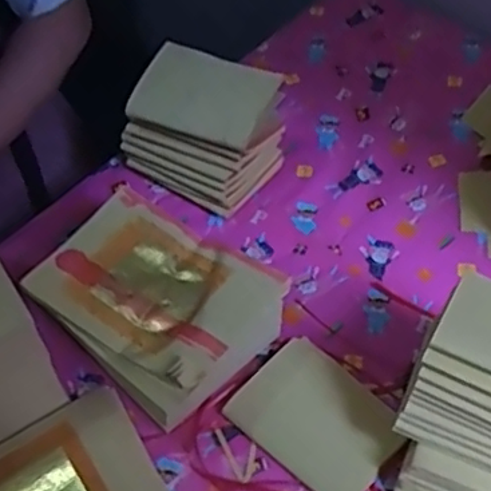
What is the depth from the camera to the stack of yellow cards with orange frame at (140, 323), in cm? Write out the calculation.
Edge pixels: (89, 218), (243, 369)
Physical size across the view ≈ 23.1 cm
Size in the image = √((243 - 89)² + (369 - 218)²) = 216 px
Focal length ≈ 750 px
Distance from the camera = focal length × physical size / size in the image = 750 × 23.1 / 216 = 80.2 cm
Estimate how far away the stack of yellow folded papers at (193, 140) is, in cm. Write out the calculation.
Edge pixels: (124, 112), (283, 158)
Physical size across the view ≈ 20.3 cm
Size in the image = √((283 - 124)² + (158 - 112)²) = 166 px
Distance from the camera = focal length × physical size / size in the image = 750 × 20.3 / 166 = 91.7 cm
